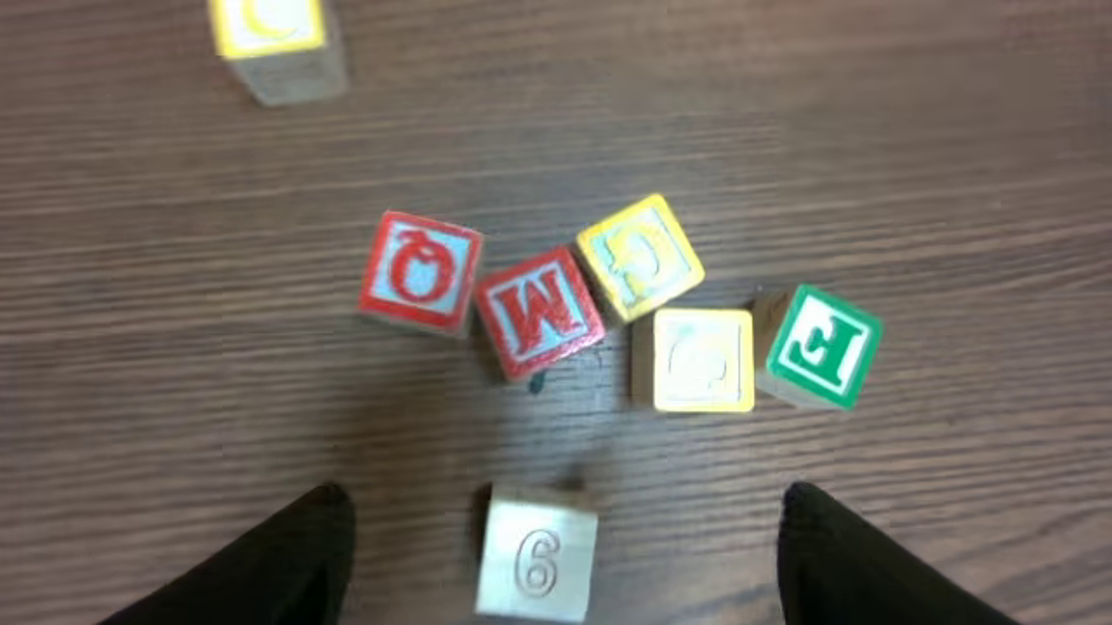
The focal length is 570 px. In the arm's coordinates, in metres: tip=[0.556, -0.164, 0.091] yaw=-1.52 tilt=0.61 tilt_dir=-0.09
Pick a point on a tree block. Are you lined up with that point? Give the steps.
Tree block: at (692, 341)
Where the gripper would land if it went straight down: (526, 455)
Gap right in the picture ≈ 0.046 m
Gap up in the picture ≈ 0.036 m
Picture right, in the arm's axes = (cos(yaw), sin(yaw)) = (cos(-1.52), sin(-1.52)) = (0.051, -0.999)
Picture up, in the arm's axes = (-sin(yaw), cos(yaw)) = (0.999, 0.051)
Move = gap right × picture right + gap up × picture up = 0.046 × (0.051, -0.999) + 0.036 × (0.999, 0.051) = (0.038, -0.044) m
Target = tip + move = (0.556, -0.164) + (0.038, -0.044) = (0.594, -0.208) m
Length of the move = √(0.038² + (-0.044)²) = 0.058 m
Lined up (within 0.02 m)? 0.058 ≥ 0.02, so no
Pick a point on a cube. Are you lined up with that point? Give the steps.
Cube: at (542, 521)
Where the gripper would land if it went straight down: (526, 455)
Gap right in the picture ≈ 0.003 m
Gap up in the picture ≈ -0.015 m
Picture right, in the arm's axes = (cos(yaw), sin(yaw)) = (cos(-1.52), sin(-1.52)) = (0.051, -0.999)
Picture up, in the arm's axes = (-sin(yaw), cos(yaw)) = (0.999, 0.051)
Move = gap right × picture right + gap up × picture up = 0.003 × (0.051, -0.999) + (-0.015) × (0.999, 0.051) = (-0.015, -0.004) m
Target = tip + move = (0.556, -0.164) + (-0.015, -0.004) = (0.541, -0.168) m
Length of the move = √((-0.015)² + (-0.004)²) = 0.016 m
Lined up (within 0.02 m)? 0.016 < 0.02, so yes
